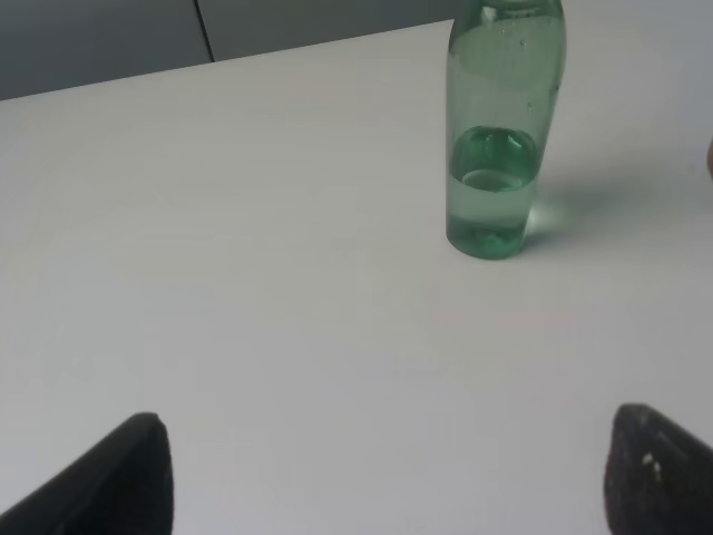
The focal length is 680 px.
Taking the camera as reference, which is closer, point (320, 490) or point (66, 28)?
point (320, 490)

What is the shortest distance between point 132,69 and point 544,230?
1.584 ft

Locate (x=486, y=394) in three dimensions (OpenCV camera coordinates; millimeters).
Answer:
(80, 80, 415)

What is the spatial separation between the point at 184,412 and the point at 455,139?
0.236m

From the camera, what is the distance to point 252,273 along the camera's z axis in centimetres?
48.9

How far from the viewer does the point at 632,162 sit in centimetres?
54.1

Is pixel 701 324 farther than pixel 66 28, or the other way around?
pixel 66 28

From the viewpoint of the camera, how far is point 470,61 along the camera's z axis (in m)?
0.368

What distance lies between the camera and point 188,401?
0.424 meters

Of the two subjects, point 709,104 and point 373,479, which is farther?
point 709,104

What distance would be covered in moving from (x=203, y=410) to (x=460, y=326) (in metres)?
0.173

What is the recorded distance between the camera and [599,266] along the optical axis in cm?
47.5

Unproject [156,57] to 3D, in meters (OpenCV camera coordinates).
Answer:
(-0.213, -0.221, 0.734)

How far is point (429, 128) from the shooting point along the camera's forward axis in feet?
1.912

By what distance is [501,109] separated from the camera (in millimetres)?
382

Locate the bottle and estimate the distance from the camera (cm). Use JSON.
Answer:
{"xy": [497, 145], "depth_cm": 40.2}

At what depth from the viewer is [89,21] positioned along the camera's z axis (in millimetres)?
695

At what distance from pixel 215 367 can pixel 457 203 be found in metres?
0.192
